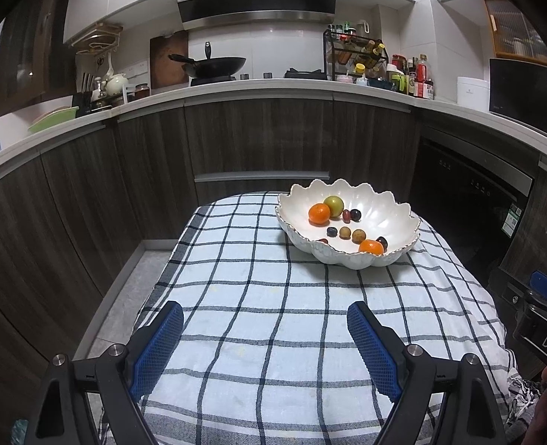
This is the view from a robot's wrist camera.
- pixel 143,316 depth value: 267 mm
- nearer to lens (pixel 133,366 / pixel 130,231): pixel 133,366
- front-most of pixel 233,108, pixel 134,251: pixel 233,108
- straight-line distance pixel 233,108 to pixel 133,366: 893 mm
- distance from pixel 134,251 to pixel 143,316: 931 mm
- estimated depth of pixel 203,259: 384 mm
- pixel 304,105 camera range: 789 mm
